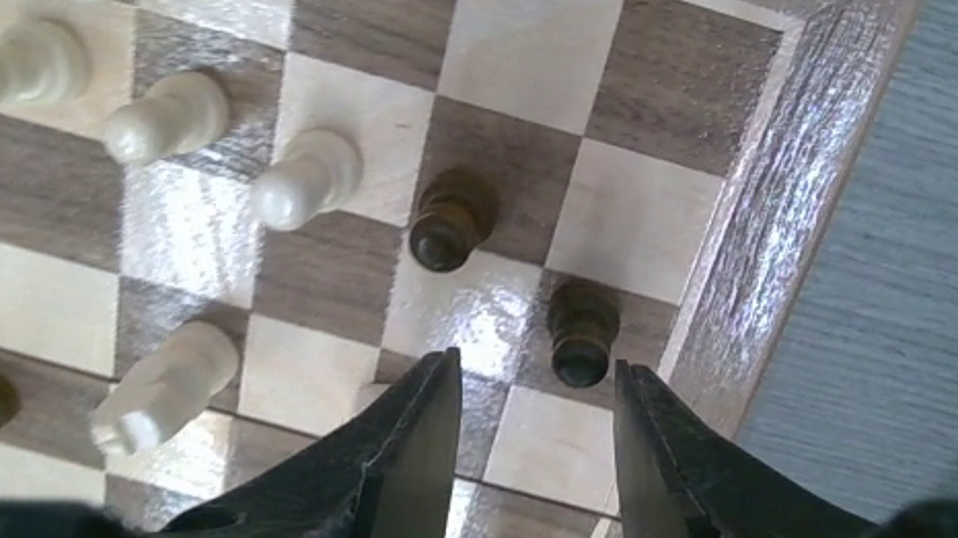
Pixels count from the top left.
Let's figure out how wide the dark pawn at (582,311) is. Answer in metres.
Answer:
0.013 metres
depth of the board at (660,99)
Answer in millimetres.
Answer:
157 millimetres
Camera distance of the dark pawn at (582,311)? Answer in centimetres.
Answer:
16.4 centimetres
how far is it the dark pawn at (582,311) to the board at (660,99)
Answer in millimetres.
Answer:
45 millimetres
